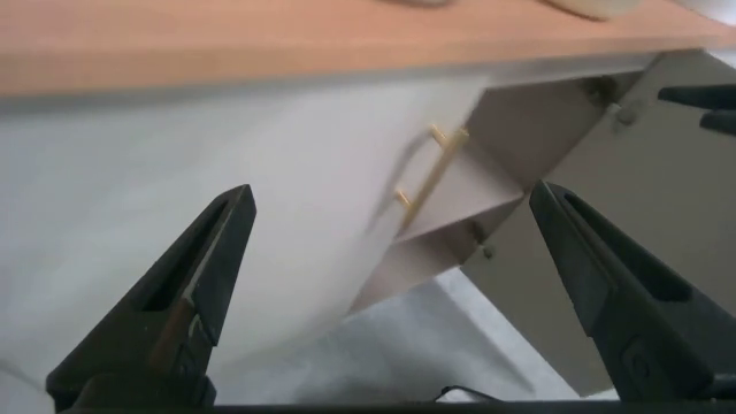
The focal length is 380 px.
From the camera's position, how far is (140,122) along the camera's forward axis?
15.6 centimetres

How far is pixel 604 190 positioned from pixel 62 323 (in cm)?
73.3

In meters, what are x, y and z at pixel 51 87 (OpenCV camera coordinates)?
(-0.101, -0.039, 0.120)

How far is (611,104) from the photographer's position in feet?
1.923

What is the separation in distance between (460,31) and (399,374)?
2.685 ft

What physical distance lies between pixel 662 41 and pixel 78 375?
526 millimetres

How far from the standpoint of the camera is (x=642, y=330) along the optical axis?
7.6 cm

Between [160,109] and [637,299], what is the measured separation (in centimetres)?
17.2

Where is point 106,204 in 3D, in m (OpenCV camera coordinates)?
(-0.127, -0.003, 0.182)

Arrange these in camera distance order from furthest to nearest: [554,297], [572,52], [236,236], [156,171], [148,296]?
[554,297], [572,52], [156,171], [236,236], [148,296]

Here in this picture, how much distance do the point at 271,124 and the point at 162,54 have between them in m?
0.080

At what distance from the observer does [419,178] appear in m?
0.394

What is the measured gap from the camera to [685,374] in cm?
6.6

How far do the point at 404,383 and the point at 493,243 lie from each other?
1.256 feet

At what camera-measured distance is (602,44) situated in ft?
1.036

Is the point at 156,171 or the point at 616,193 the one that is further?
the point at 616,193

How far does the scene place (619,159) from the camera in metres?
0.608

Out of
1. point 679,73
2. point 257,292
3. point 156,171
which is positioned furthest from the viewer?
point 679,73

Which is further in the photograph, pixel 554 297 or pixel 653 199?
pixel 554 297

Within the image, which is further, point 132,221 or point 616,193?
point 616,193

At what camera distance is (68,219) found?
17.7cm

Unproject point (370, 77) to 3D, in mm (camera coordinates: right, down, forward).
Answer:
(3, -78, 220)

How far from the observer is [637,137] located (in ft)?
1.898
